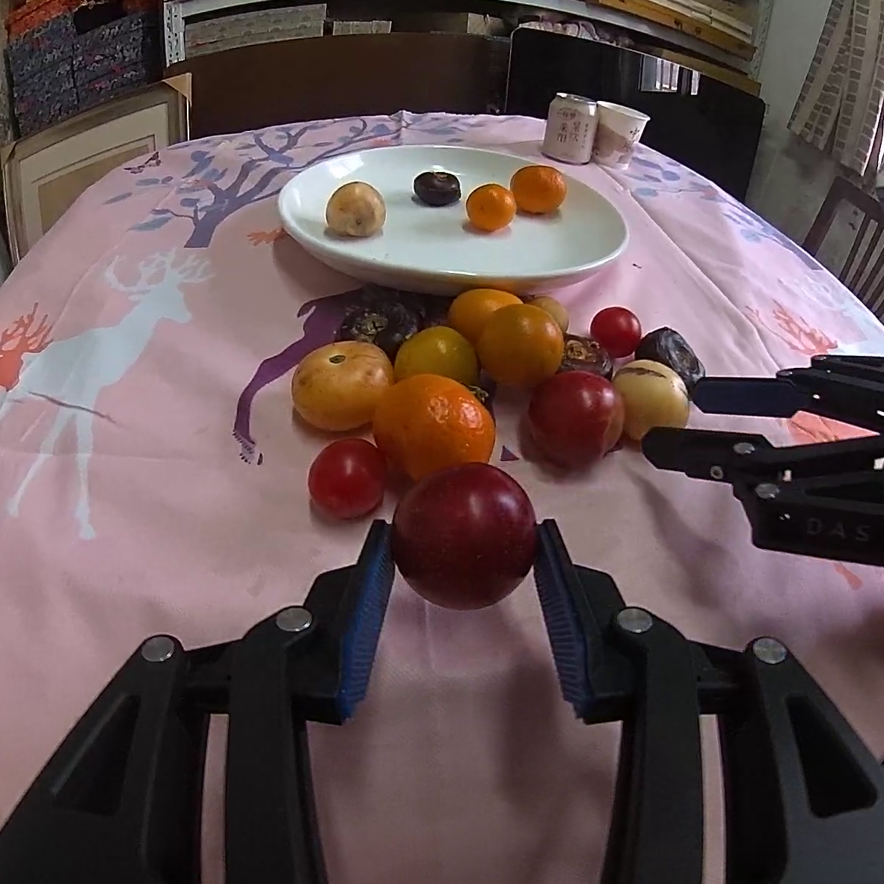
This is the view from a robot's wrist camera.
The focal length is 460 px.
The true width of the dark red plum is thirty-five millimetres.
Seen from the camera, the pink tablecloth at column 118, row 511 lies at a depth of one hundred fifty-one millimetres.
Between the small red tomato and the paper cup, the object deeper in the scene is the paper cup.
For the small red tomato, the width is twenty-nine millimetres.
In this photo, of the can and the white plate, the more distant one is the can.
